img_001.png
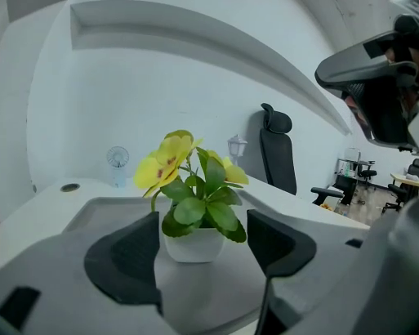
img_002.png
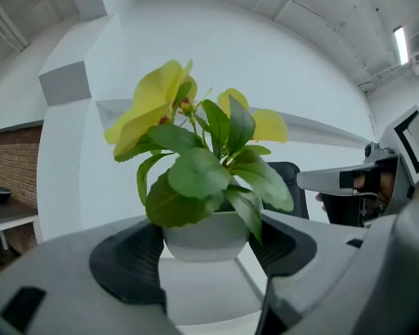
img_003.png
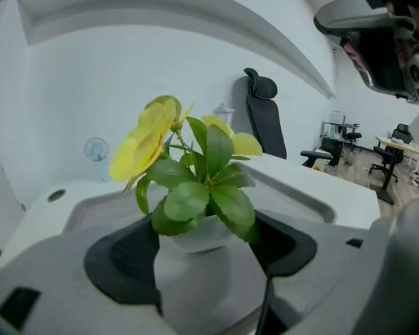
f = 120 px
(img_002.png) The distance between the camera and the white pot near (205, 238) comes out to 7.1 centimeters.
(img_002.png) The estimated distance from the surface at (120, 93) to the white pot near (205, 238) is 75.7 centimeters.
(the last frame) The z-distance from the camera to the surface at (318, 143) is 220.9 centimeters.
